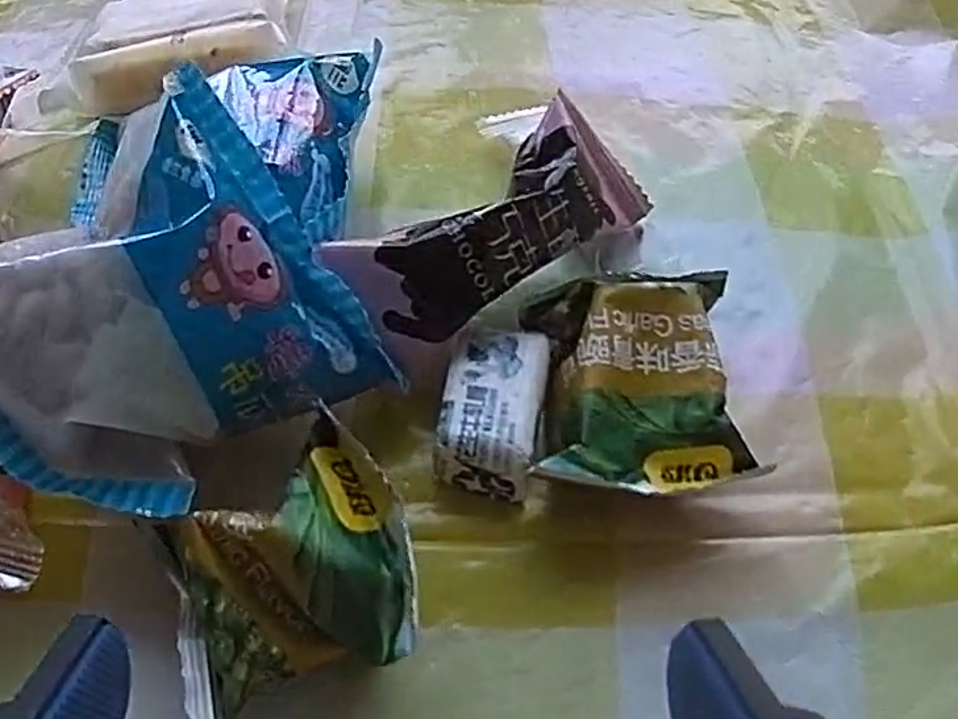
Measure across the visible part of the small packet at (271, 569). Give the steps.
Actual span: about 4.2 cm
Edges: (183, 604), (402, 518)
Apparent span = sqrt((402 - 183)^2 + (604 - 518)^2) = 235 px
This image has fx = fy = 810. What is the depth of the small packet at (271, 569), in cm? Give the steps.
Distance from the camera = focal length * actual span / apparent span = 810 * 4.2 / 235 = 14.5 cm
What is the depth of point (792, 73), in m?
0.246
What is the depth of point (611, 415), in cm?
16.0
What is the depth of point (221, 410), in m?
0.150
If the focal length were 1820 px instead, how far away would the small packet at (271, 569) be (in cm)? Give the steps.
Distance from the camera = focal length * actual span / apparent span = 1820 * 4.2 / 235 = 32.5 cm
